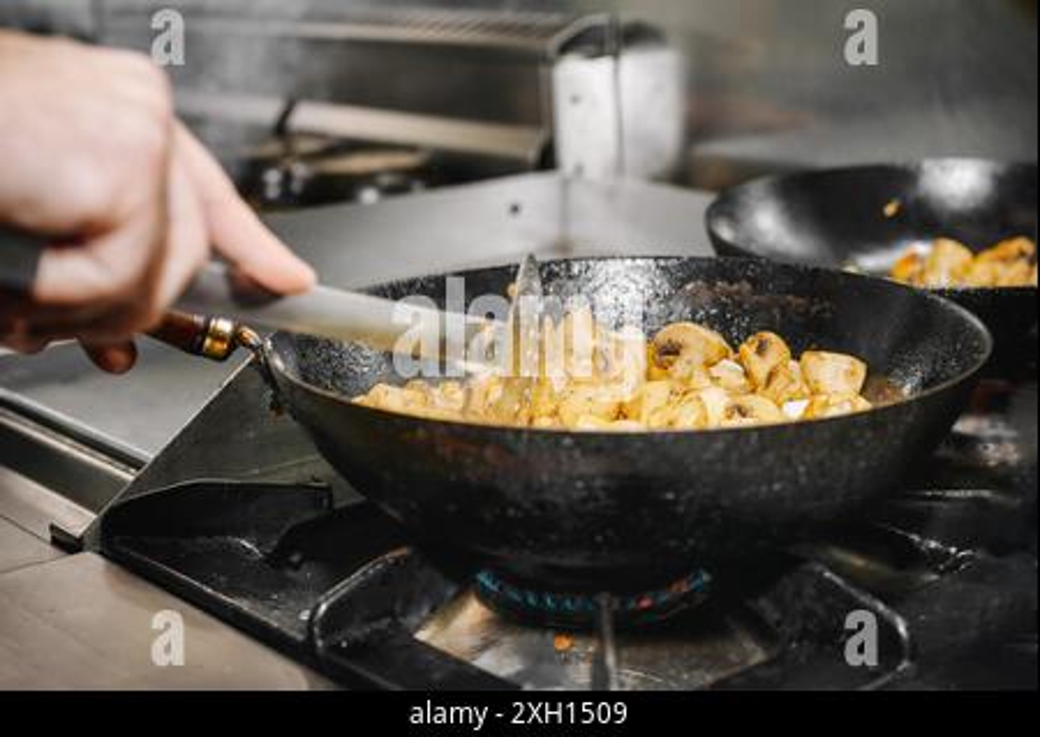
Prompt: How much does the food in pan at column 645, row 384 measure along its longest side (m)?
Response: Approximately 0.250 metres

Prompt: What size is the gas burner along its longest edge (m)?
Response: Approximately 0.104 metres

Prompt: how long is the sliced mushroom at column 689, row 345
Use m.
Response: Approximately 0.039 metres

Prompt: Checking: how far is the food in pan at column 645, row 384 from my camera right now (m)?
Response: Approximately 1.082 metres

